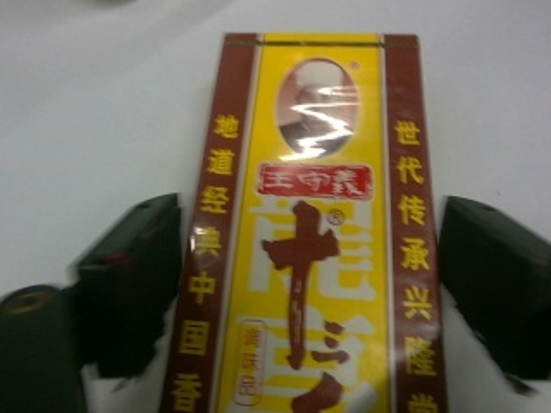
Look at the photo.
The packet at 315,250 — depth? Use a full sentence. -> From the lens, the packet at 315,250 is about 8.6 cm away.
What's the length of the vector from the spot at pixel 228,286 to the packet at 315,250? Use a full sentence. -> Measured point to point, the spot at pixel 228,286 and the packet at 315,250 are 2.2 cm apart.
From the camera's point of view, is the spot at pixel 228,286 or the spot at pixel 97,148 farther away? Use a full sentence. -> Looking at the spot at pixel 97,148 and the spot at pixel 228,286, the one further back is the spot at pixel 97,148.
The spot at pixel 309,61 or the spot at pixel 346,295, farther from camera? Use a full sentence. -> Out of the spot at pixel 309,61 and the spot at pixel 346,295, the one further from the camera is the spot at pixel 309,61.
